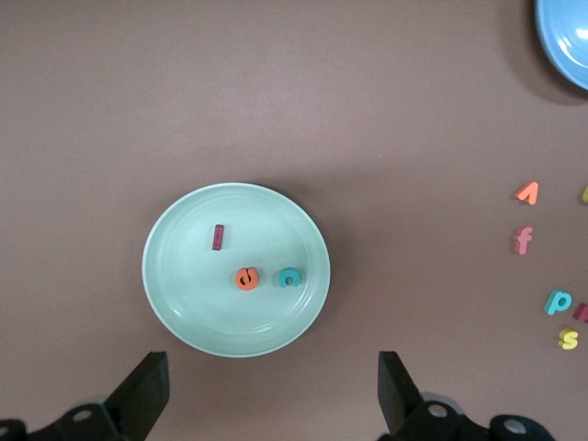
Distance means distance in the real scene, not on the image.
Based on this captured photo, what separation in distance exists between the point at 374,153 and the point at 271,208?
0.125 meters

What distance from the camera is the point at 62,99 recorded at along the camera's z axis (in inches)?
13.72

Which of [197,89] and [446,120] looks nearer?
[197,89]

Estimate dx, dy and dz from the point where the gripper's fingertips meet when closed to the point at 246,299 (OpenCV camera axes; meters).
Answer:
(-0.047, 0.022, 0.240)

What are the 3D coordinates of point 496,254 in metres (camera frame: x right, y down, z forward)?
(0.238, 0.036, 0.422)

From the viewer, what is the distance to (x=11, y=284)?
0.387 metres

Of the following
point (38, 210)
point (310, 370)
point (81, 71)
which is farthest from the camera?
point (310, 370)

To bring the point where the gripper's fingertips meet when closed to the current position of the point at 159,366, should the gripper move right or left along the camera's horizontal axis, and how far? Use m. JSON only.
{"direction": "left", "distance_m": 0.044}

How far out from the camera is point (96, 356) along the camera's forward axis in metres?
0.414

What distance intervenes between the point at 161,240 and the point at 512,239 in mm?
399

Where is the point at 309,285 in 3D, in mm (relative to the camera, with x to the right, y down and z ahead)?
(14, 68, 399)

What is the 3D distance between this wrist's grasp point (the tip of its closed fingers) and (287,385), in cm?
30.9

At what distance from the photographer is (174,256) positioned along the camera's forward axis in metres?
0.383

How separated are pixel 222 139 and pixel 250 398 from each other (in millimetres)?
314

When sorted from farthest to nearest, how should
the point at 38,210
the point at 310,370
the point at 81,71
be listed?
the point at 310,370 > the point at 38,210 > the point at 81,71

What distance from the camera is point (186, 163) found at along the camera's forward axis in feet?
1.219

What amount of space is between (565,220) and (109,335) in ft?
1.810

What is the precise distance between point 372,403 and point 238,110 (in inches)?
15.48

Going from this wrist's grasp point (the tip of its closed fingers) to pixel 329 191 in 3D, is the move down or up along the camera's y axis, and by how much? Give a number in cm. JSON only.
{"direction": "up", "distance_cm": 9.8}

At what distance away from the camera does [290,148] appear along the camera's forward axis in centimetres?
37.6

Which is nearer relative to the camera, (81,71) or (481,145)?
(81,71)

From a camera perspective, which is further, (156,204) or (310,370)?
(310,370)

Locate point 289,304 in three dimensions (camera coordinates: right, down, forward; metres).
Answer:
(-0.008, 0.091, 0.407)

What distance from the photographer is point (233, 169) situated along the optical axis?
0.376 meters

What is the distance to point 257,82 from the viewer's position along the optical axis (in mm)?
358

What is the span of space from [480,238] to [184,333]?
35.7 cm

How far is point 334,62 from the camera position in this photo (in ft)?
1.180
